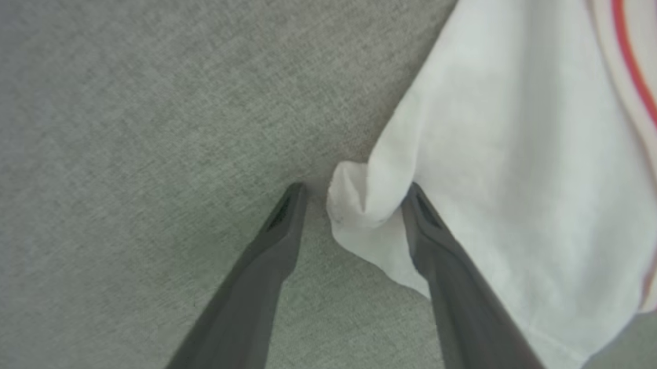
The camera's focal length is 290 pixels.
Query: Where along the depth axis is the point at column 201, row 50, counting from the camera?
Result: About 64 millimeters
Query: How far do you reckon the point at column 115, row 79 is from the point at column 306, row 66?
Result: About 46 millimeters
Query: Tell me the distance from the viewpoint to the point at column 59, row 173.
Result: About 78 millimeters
